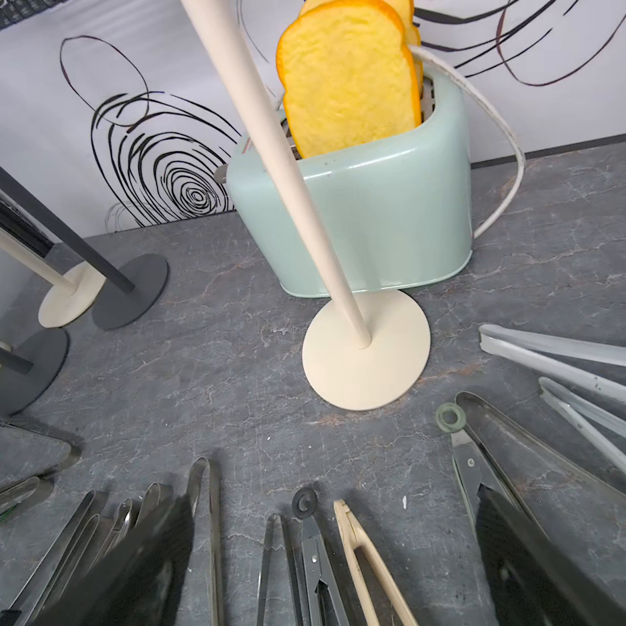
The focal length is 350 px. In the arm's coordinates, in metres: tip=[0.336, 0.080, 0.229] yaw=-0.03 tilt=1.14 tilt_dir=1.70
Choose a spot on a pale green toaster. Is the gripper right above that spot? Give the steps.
Pale green toaster: pixel (390, 190)
Where the gripper would land: (427, 568)
Error right in the image: about 0.021 m, after correcting for the viewing angle (in raw pixels, the point is left of the landing spot)
Error up in the image: about 0.232 m
Image right, in the arm's axes = (cos(yaw), sin(yaw)) = (cos(-0.03), sin(-0.03)) = (1.000, -0.030)
Image up, in the arm's axes = (-sin(yaw), cos(yaw)) = (0.030, 1.000)
Move = error right * image right + error up * image up = 0.021 * (1.000, -0.030) + 0.232 * (0.030, 1.000) = (0.028, 0.231) m
Target = tip + move = (0.336, 0.080) + (0.028, 0.231) = (0.364, 0.311) m
Distance to move = sqrt(0.028^2 + 0.231^2) = 0.233 m
Lined up (within 0.02 m)? 0.233 >= 0.02, so no
